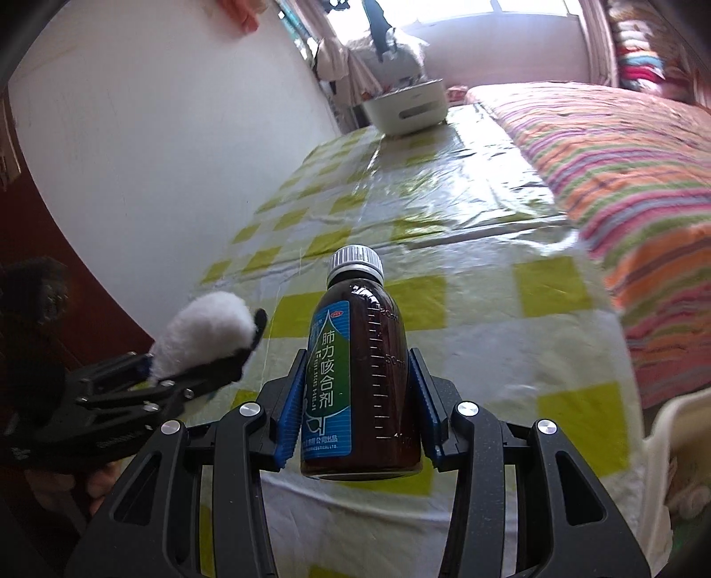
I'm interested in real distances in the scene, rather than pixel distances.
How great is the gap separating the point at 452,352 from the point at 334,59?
1.667 metres

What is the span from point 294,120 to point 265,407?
4.169 feet

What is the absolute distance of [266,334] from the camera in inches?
10.04

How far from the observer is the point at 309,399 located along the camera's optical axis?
0.088 m

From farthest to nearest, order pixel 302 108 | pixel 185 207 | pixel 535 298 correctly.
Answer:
pixel 302 108 > pixel 185 207 > pixel 535 298

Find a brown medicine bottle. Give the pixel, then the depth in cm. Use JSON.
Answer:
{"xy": [362, 378], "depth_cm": 8.6}

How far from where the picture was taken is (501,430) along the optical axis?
0.062 m

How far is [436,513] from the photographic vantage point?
100 millimetres

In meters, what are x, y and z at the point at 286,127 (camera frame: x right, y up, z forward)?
(-0.300, 0.685, 0.977)

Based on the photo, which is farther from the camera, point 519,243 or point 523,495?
point 519,243

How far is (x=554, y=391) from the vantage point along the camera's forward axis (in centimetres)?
11.8

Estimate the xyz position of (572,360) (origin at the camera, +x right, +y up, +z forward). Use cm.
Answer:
(13.0, -4.2, 12.3)

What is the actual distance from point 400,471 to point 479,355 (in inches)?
4.26

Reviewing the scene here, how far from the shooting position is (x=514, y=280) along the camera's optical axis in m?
0.185

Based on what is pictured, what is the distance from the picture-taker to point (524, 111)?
0.491m

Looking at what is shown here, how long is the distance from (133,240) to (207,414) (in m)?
0.498

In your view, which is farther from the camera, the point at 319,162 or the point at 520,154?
the point at 319,162

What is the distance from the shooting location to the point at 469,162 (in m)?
0.359
